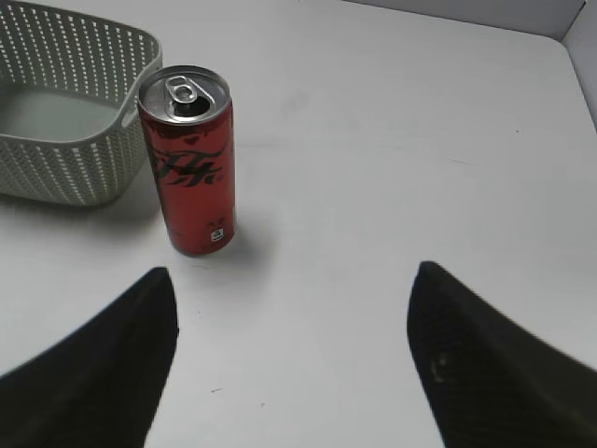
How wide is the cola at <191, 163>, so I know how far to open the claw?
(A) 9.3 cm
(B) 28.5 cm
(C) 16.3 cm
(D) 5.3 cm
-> D
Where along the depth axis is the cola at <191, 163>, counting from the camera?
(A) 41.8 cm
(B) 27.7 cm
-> B
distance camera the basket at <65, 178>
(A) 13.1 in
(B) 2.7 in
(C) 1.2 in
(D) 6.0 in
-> A
